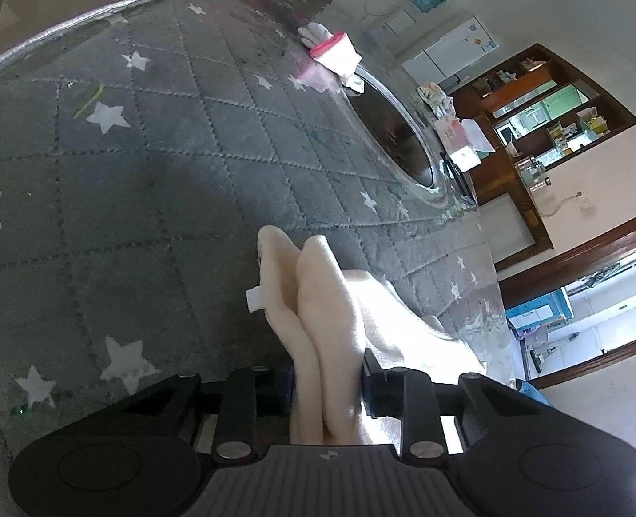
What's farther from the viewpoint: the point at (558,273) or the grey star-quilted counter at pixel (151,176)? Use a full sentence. Given the point at (558,273) and the grey star-quilted counter at pixel (151,176), the farther one from the lens is the point at (558,273).
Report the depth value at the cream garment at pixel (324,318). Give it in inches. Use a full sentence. The estimated depth of the cream garment at pixel (324,318) from the camera is 5 inches.
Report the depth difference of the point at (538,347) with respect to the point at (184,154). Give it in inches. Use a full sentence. The distance from the camera to the point at (538,347) exceeds that to the point at (184,154) by 121 inches.
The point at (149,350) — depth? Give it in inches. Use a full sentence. The point at (149,350) appears at a camera distance of 5 inches.
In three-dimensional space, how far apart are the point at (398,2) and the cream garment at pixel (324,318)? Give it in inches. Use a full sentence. The distance from the point at (398,2) to the cream garment at pixel (324,318) is 179 inches.
